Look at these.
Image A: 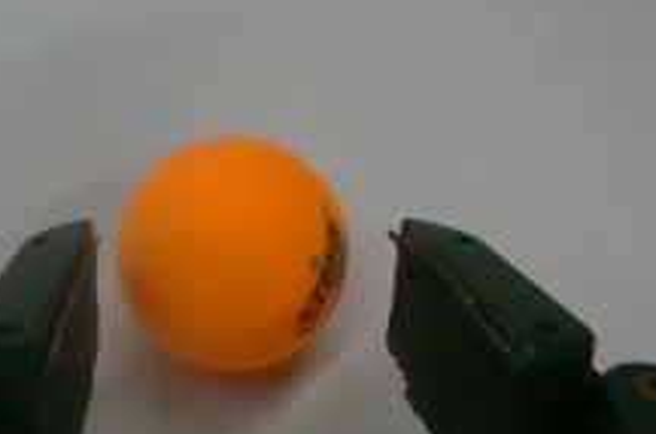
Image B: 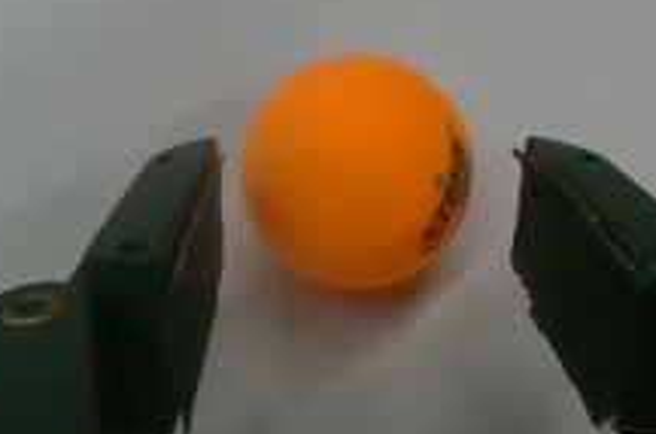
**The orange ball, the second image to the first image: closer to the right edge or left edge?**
left edge

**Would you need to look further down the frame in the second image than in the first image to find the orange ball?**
no

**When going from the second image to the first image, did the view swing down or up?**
up

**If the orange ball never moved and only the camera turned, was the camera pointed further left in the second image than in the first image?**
yes

